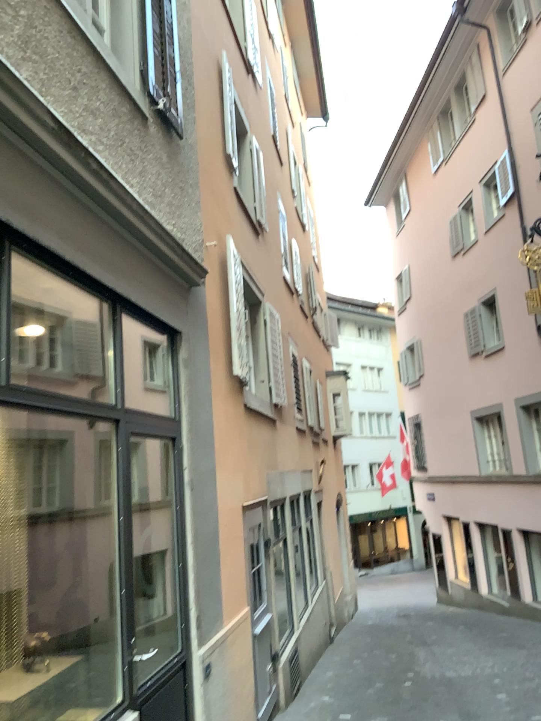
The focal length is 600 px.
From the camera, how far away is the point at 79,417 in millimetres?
2982

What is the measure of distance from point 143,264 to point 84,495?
1998mm

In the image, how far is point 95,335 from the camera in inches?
132

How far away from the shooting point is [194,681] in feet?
13.3

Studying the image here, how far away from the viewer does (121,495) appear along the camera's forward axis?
330cm

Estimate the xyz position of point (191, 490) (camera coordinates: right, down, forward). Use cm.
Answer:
(-60, 99, 453)

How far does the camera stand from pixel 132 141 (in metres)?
3.94

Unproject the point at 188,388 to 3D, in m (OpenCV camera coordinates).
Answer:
(-0.65, 0.24, 4.72)

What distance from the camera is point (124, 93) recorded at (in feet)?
12.8

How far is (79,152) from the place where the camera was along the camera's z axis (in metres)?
2.91

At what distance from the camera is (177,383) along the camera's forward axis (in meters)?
4.61

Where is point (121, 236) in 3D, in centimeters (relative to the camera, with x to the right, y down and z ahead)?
(-90, -73, 362)

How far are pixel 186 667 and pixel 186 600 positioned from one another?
1.40ft

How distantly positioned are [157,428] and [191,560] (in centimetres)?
108

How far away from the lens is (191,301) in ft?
15.5

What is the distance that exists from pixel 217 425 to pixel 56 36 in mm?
2873
